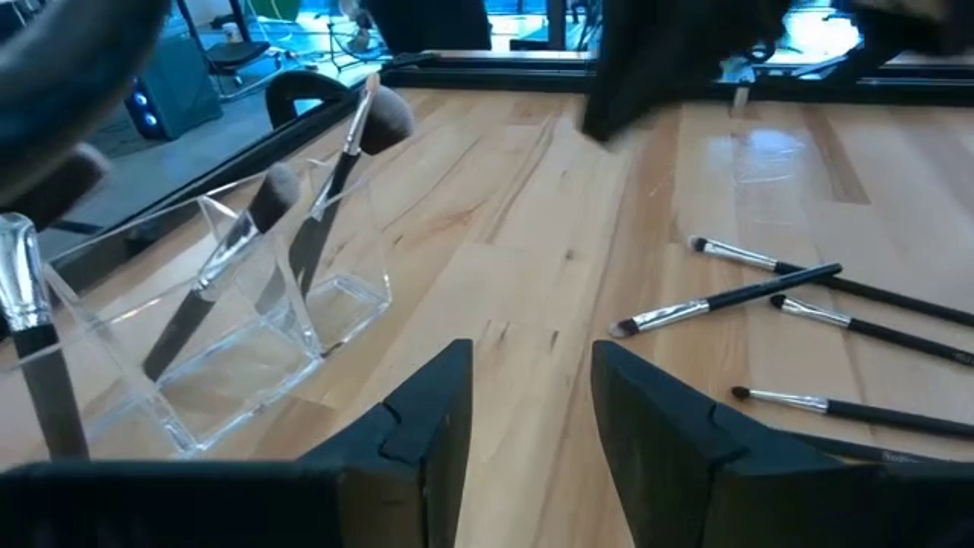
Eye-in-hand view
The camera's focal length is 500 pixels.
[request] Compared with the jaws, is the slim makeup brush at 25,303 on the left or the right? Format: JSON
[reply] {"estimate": "left"}
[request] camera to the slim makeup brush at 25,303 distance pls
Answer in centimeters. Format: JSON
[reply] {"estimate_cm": 18.6}
